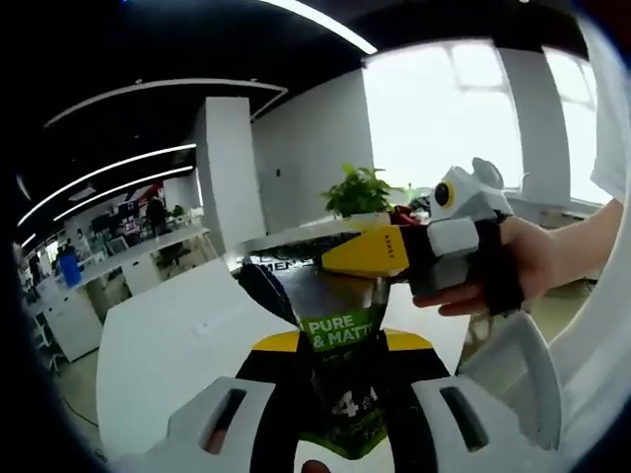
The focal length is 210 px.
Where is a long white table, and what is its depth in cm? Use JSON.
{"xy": [177, 335], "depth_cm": 42.3}
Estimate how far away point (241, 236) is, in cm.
269.8
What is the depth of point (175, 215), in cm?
404.2
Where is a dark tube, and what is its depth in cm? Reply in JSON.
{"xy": [335, 296], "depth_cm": 10.1}
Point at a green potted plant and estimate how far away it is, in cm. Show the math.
Location: (357, 189)
Endpoints: (321, 194), (388, 184)
Span in the image = √((388 - 321)² + (194 - 184)²) = 68 px
Physical span ≈ 35.1 cm
Distance from the camera = focal length × physical span / span in the image = 210 × 35.1 / 68 = 108.4 cm
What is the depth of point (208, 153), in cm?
209.5
